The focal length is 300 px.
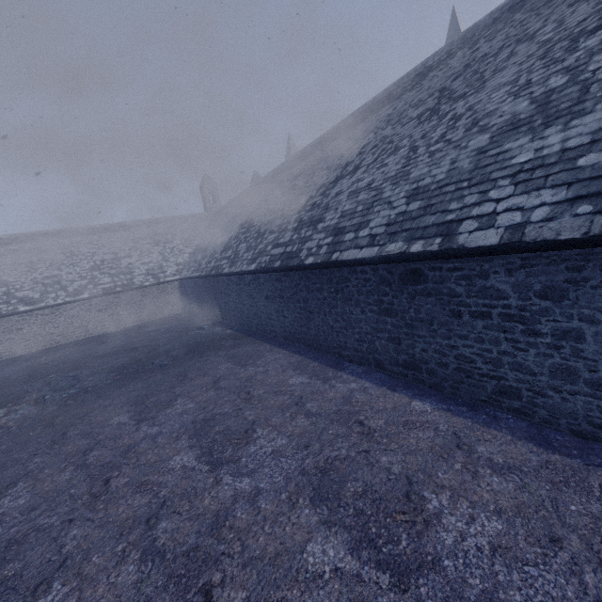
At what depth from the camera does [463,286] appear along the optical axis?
5.15m

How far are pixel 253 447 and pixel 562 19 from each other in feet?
35.0

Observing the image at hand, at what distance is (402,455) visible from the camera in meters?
4.64

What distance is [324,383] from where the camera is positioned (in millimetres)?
7535

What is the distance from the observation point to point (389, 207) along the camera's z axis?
7102 millimetres

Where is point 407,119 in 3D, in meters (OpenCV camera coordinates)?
(3.30, -5.60, 9.30)

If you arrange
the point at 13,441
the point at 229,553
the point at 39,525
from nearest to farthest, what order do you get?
the point at 229,553, the point at 39,525, the point at 13,441

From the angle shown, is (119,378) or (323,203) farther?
(119,378)

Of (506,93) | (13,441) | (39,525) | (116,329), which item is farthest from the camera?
(116,329)

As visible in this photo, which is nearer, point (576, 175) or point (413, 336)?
point (576, 175)

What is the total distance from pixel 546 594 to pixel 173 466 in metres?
5.32

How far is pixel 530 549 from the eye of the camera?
3.04m

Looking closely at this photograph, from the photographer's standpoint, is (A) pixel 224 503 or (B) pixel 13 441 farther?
(B) pixel 13 441

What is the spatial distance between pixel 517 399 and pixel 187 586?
5247mm

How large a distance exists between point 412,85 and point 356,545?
1356 centimetres

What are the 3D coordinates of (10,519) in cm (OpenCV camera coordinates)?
(-476, 359, 494)

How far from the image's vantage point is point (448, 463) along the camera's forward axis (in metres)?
4.32

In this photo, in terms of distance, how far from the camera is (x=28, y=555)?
13.7ft

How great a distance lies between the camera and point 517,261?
4.38 m

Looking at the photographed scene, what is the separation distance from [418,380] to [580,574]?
3847 mm

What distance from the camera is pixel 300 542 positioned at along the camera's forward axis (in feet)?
11.8

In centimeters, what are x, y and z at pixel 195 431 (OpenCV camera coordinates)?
(-229, 282, 651)

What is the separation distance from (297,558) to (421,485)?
1.82 meters
